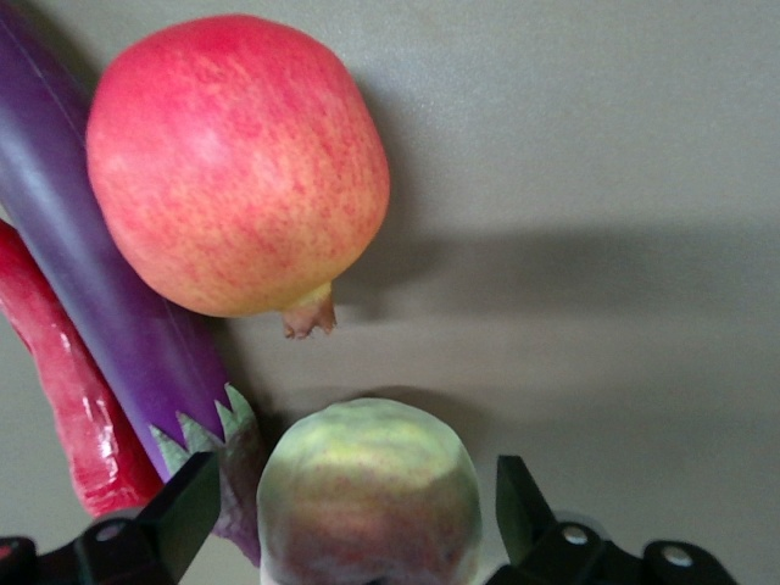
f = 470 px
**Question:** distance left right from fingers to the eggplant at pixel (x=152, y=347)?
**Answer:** 0.069 meters to the left

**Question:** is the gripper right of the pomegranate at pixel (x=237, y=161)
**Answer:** yes

